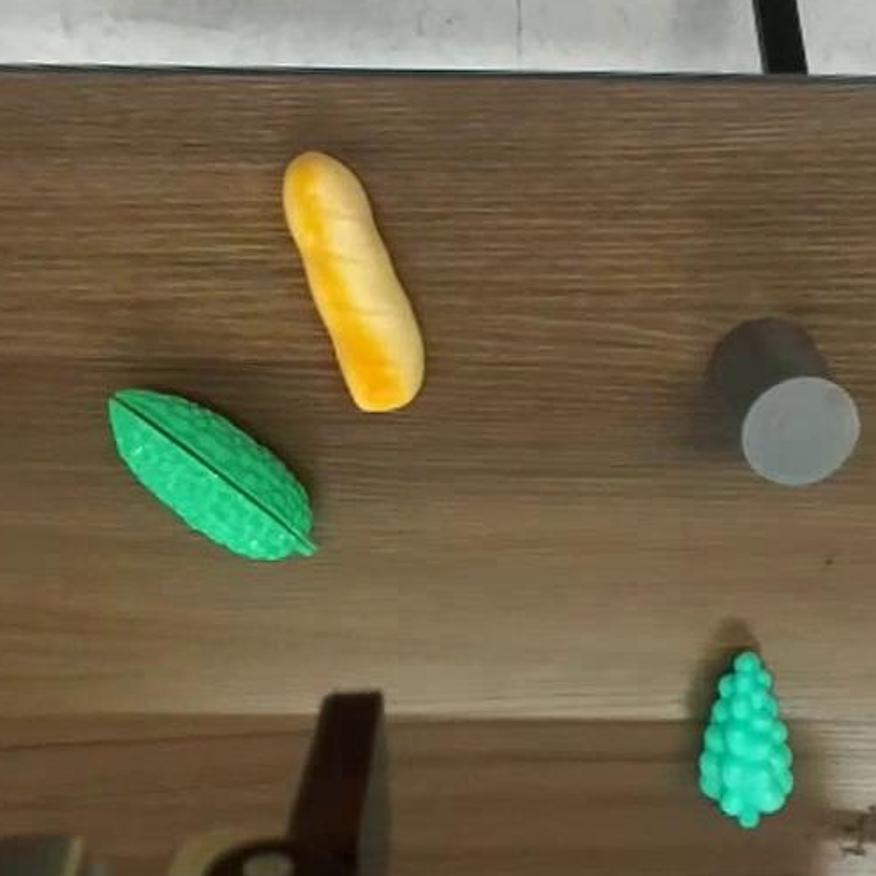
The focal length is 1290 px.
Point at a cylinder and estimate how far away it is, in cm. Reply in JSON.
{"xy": [799, 429], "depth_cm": 47.8}
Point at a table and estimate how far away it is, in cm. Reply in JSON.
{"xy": [527, 614], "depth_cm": 57.8}
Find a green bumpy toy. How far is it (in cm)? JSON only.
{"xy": [212, 471], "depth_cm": 49.3}
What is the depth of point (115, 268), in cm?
49.6
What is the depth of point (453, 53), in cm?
106.8
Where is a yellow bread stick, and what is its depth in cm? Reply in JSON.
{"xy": [355, 282], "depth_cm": 47.9}
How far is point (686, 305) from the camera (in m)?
0.51
